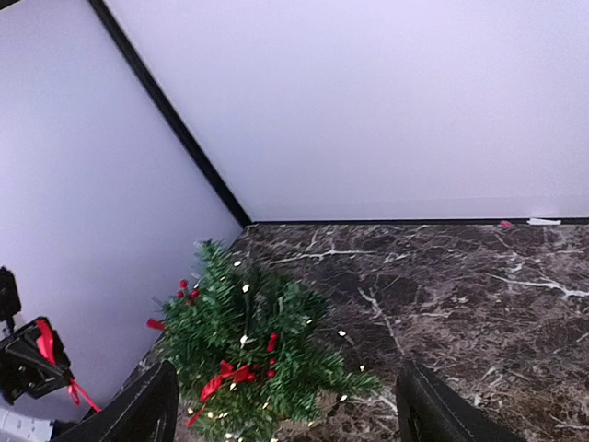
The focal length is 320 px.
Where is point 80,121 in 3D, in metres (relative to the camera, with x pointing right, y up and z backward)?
(-0.505, 0.247, -0.635)

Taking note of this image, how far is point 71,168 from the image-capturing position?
24.56 inches

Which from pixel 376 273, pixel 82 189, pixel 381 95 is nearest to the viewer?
pixel 381 95

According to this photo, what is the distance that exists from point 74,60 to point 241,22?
46.3 centimetres

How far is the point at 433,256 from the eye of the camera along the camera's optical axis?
52.2 cm

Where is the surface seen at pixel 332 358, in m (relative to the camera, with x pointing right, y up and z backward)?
(0.049, -0.145, -0.311)

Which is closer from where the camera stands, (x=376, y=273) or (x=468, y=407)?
(x=468, y=407)

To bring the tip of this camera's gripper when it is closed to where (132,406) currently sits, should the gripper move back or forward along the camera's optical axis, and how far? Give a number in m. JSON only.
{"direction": "back", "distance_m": 0.029}

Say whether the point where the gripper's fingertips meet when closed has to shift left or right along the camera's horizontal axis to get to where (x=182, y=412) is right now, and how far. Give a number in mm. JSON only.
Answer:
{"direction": "left", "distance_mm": 199}

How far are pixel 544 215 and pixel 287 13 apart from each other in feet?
1.92

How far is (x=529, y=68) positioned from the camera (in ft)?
1.04

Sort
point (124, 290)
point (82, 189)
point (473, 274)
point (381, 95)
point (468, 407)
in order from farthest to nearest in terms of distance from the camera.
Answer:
point (124, 290), point (82, 189), point (381, 95), point (473, 274), point (468, 407)

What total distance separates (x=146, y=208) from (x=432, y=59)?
72.8 centimetres

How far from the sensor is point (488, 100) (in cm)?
39.1

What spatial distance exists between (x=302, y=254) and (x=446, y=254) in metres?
0.32

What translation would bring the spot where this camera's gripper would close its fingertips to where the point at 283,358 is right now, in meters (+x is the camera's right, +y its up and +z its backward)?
(-0.003, -0.080, -0.191)

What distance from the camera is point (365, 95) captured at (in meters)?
0.51

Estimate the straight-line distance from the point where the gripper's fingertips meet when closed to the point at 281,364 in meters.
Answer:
0.20

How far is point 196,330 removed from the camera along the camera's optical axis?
282 mm

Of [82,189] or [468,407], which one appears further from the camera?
[82,189]

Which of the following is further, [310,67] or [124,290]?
[124,290]

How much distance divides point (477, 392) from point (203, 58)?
2.594 ft

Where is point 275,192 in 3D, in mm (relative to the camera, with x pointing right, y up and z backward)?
(-28, 77, -838)

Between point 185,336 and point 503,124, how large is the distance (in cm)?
53.0

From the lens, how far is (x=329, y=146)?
634 millimetres

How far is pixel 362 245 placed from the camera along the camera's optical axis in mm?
643

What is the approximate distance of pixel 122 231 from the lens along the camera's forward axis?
725 millimetres
